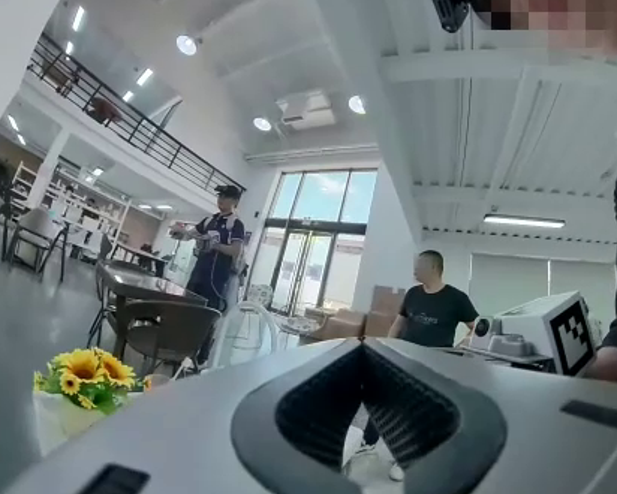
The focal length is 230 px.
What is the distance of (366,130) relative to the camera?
5.200m

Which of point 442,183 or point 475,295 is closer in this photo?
point 442,183

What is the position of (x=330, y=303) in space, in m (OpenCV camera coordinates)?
(0.501, 1.371, 5.442)

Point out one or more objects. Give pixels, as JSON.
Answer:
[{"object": "sunflowers", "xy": [86, 376]}]

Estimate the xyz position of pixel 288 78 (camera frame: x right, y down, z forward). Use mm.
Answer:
(-683, -4237, 4902)

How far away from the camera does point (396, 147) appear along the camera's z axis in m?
1.895

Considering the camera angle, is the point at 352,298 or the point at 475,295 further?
the point at 352,298

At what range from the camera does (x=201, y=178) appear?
6301mm

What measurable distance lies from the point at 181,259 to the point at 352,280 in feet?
17.230

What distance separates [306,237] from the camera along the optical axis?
624.5 centimetres

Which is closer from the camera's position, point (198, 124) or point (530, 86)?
point (530, 86)

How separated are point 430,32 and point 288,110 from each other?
4.692 meters

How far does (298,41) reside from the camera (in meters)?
3.792

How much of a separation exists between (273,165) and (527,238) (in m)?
7.229

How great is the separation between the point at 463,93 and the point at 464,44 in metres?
0.434

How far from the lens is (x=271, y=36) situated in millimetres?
3841

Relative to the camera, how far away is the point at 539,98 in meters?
0.929

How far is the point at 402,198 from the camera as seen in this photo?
2849mm
